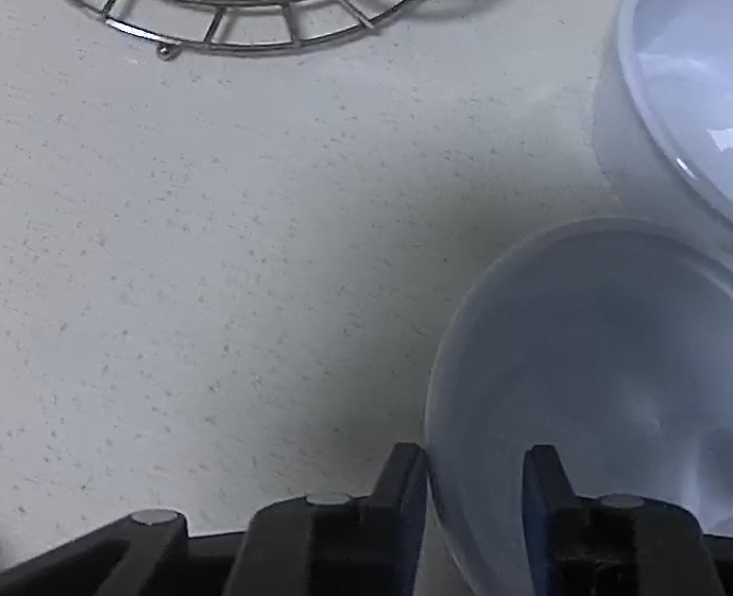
<question>Which is closer: point <209, 253>, point <26, 443>? Use a full sentence.</question>
<answer>Of point <26, 443> and point <209, 253>, the one nearer the lens is point <26, 443>.</answer>
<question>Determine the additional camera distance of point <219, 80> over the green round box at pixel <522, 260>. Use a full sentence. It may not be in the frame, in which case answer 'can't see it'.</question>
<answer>can't see it</answer>
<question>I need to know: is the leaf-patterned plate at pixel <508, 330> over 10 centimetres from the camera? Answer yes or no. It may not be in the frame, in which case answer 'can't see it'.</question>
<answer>can't see it</answer>
<question>distance from camera to the large pale blue plastic bowl at pixel <637, 389>? Use a full sentence. It may not be in the frame, in which case answer 'can't see it'.</question>
<answer>As far as I can tell, the large pale blue plastic bowl at pixel <637, 389> is 20.7 centimetres from the camera.</answer>
